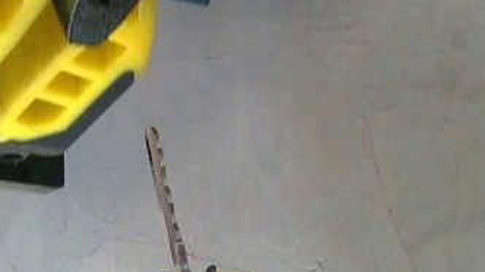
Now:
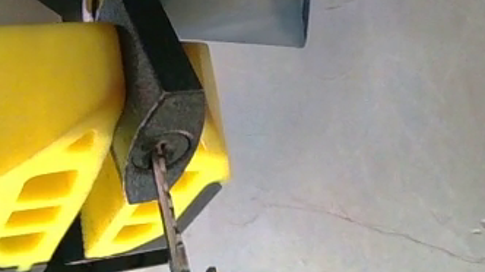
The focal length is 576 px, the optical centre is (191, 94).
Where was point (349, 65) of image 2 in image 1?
[217, 111]
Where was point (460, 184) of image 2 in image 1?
[303, 227]
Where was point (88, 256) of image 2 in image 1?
moved
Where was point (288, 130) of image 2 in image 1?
[145, 167]
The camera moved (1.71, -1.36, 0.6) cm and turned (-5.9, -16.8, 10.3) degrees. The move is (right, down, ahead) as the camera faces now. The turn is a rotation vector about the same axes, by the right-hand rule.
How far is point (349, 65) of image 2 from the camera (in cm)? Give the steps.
Same point in image 1: (217, 111)
Lens distortion: small
Without the rotation = (217, 111) rotated by (5.9, 16.8, -10.3) degrees = (390, 30)
Parallax in x = 390 - 349 = 41 px
Pixels from centre = 390 - 191 = 199 px
Depth = (focal length · move right - pixels from centre · move ahead) / parallax = (576 · 1.71 - 199 · 0.6) / 41 = (984.96 - 119.4) / 41 = 865.56 / 41 = 21.1 cm
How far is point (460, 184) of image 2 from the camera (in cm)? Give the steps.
Same point in image 1: (303, 227)
Lens distortion: small
Without the rotation = (303, 227) rotated by (5.9, 16.8, -10.3) degrees = (510, 137)
Parallax in x = 510 - 460 = 50 px
Pixels from centre = 510 - 191 = 319 px
Depth = (focal length · move right - pixels from centre · move ahead) / parallax = (576 · 1.71 - 319 · 0.6) / 50 = (984.96 - 191.4) / 50 = 793.56 / 50 = 15.9 cm
